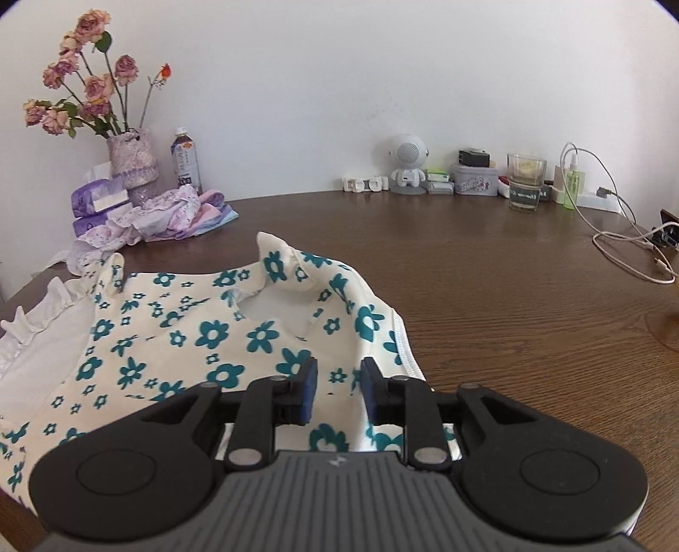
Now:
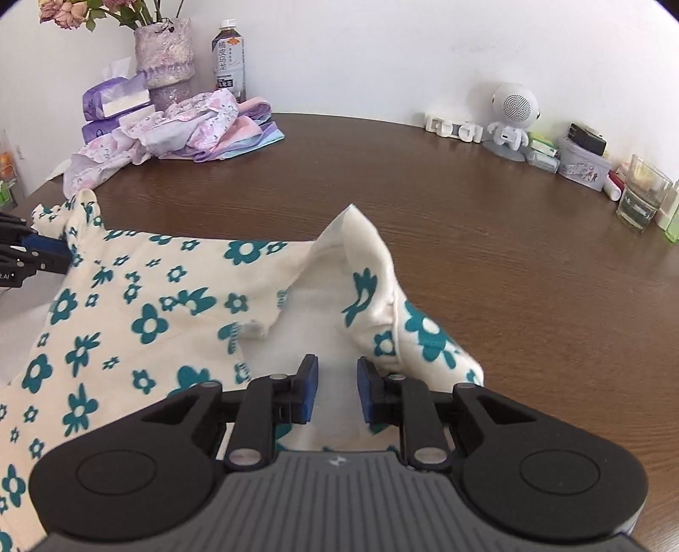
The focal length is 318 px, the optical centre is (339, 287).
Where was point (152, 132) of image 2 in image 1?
[140, 219]
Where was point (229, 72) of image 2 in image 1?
[187, 171]
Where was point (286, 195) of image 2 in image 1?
[247, 248]
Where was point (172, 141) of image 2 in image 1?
[157, 225]
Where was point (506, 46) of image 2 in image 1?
[392, 107]
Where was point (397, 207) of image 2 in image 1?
[322, 240]
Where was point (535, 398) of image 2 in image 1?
[424, 307]
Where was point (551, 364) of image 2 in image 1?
[436, 290]
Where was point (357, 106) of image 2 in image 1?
[289, 185]
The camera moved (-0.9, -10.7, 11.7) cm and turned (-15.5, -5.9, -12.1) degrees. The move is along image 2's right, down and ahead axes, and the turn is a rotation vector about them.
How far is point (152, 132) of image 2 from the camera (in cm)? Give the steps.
In image 1: (140, 219)
Lens distortion: too large to triangulate
Estimated depth ≈ 33.4 cm
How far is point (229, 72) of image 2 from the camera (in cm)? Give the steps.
In image 1: (187, 171)
Lens distortion: too large to triangulate
Estimated depth ≈ 47.6 cm
